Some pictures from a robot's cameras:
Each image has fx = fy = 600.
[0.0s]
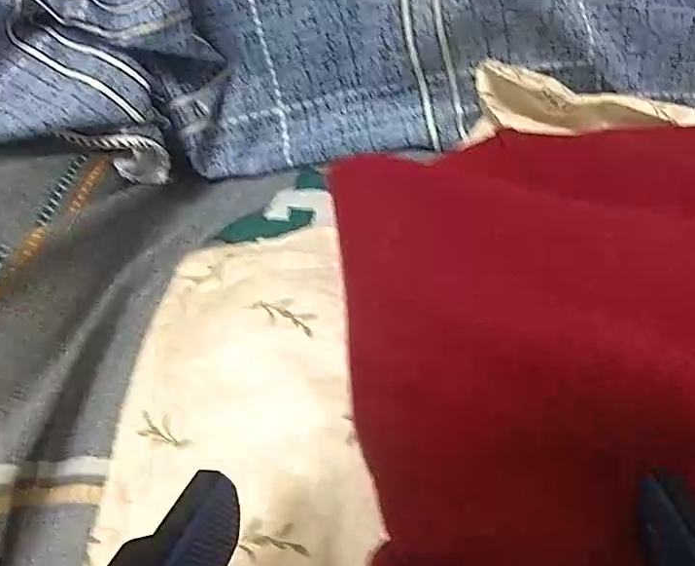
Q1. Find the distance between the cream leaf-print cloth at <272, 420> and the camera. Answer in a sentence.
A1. The image puts the cream leaf-print cloth at <272, 420> at a depth of 0.172 m.

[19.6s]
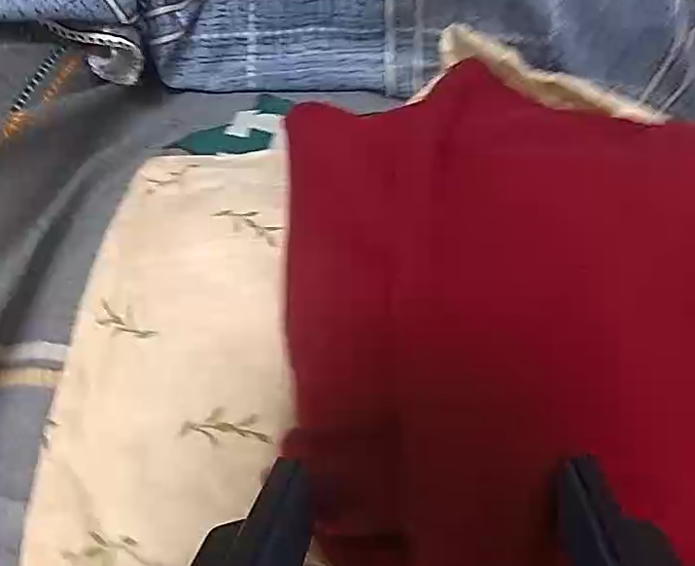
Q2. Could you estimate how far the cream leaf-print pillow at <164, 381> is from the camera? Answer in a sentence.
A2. The distance from the camera to the cream leaf-print pillow at <164, 381> is 0.170 m.

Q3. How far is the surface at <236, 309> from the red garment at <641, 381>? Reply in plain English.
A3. Straight-line distance, the surface at <236, 309> to the red garment at <641, 381>: 0.121 m.

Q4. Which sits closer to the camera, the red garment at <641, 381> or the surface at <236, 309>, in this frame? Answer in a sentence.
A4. Of the surface at <236, 309> and the red garment at <641, 381>, the one nearer the lens is the red garment at <641, 381>.

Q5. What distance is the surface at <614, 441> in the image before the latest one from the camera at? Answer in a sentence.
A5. The z-distance from the camera to the surface at <614, 441> in the image before the latest one is 0.112 m.

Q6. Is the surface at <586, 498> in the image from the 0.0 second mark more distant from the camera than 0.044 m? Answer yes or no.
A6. yes

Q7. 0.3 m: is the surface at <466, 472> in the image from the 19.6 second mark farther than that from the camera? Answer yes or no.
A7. no

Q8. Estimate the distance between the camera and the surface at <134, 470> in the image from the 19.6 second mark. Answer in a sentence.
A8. The camera sees the surface at <134, 470> in the image from the 19.6 second mark at a depth of 0.151 m.

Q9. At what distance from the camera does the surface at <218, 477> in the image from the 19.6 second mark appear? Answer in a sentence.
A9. Measured from the camera, the surface at <218, 477> in the image from the 19.6 second mark is 0.149 m away.

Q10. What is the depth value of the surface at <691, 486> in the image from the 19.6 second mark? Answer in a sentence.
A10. The scene depth at the surface at <691, 486> in the image from the 19.6 second mark is 0.126 m.

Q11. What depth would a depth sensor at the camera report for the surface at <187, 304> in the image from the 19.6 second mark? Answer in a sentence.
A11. The surface at <187, 304> in the image from the 19.6 second mark is at a depth of 0.187 m.

